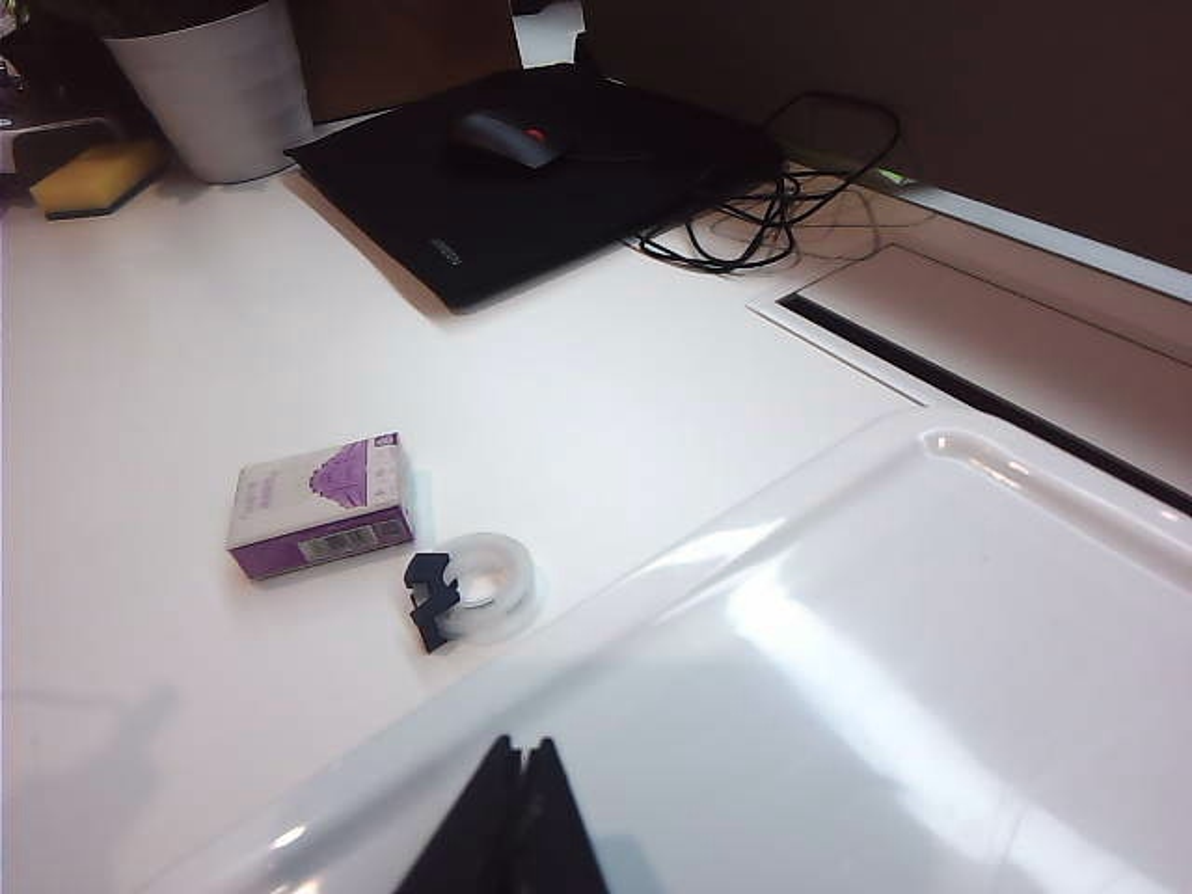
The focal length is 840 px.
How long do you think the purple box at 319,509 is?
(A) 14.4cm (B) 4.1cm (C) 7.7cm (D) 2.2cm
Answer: C
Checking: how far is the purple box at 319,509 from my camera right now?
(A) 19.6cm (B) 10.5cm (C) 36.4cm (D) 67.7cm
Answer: C
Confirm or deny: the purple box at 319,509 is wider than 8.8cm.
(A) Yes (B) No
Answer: B
